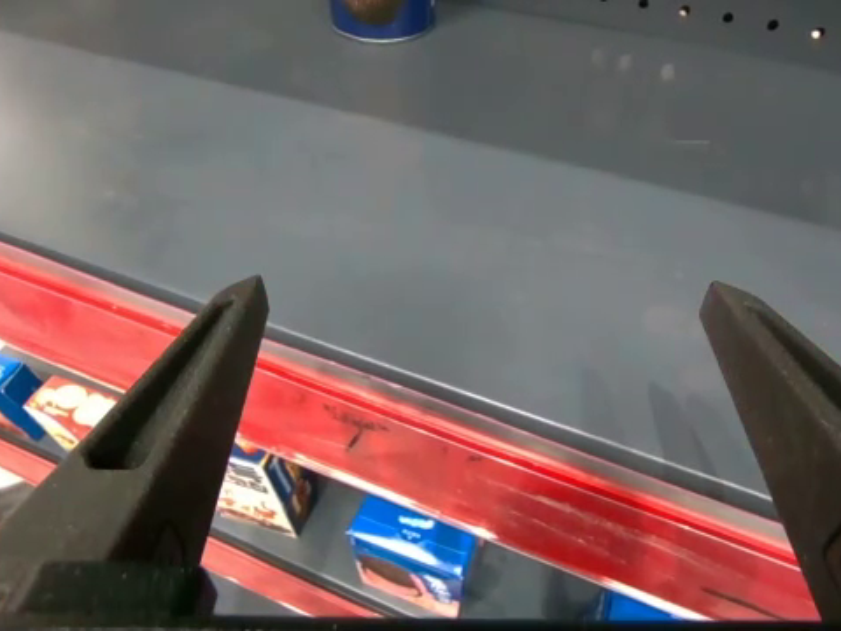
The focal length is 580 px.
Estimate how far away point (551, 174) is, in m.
0.253
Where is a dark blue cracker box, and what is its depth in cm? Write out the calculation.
Location: (412, 553)
Edge pixels: (349, 531), (463, 577)
Size in pixels = √((463 − 349)² + (577 − 531)²) = 123 px
Physical size ≈ 9.5 cm
Distance from the camera = focal length × physical size ÷ size in pixels = 580 × 9.5 ÷ 123 = 44.8 cm
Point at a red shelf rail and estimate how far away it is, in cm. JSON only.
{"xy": [673, 549], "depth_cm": 17.3}
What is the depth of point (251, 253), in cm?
22.6
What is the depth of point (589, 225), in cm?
23.4
